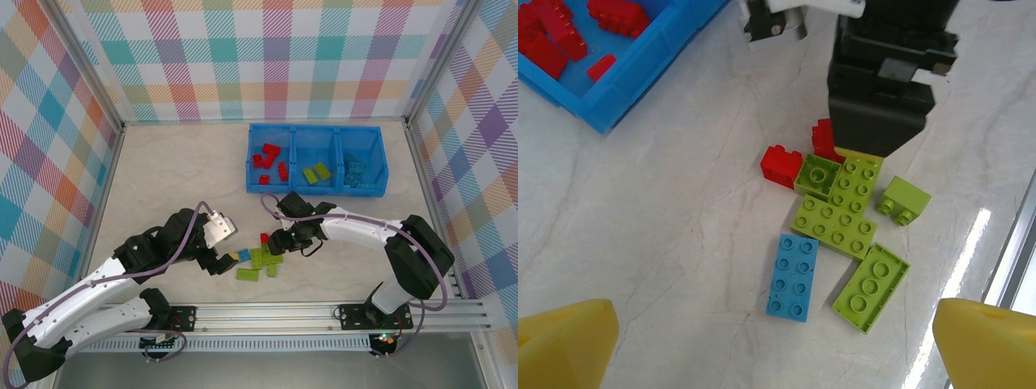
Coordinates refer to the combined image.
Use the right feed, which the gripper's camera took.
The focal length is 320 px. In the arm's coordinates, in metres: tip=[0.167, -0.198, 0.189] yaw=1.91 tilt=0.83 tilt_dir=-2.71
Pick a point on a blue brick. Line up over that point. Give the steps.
Blue brick: at (793, 278)
Going straight down, the gripper lands at: (795, 317)
Offset right in the picture ≈ 0.000 m
Offset up in the picture ≈ 0.029 m
Picture right, in the arm's axes = (cos(yaw), sin(yaw)) = (cos(1.91), sin(1.91)) = (-0.333, 0.943)
Picture up, in the arm's axes = (-sin(yaw), cos(yaw)) = (-0.943, -0.333)
Move = offset right * picture right + offset up * picture up = 0.000 * (-0.333, 0.943) + 0.029 * (-0.943, -0.333) = (-0.027, -0.010) m
Target = tip + move = (0.167, -0.198) + (-0.027, -0.010) = (0.140, -0.208) m
Distance to move = sqrt((-0.027)^2 + (-0.010)^2) = 0.029 m
Already lined up (within 0.02 m)? 0.029 >= 0.02, so no
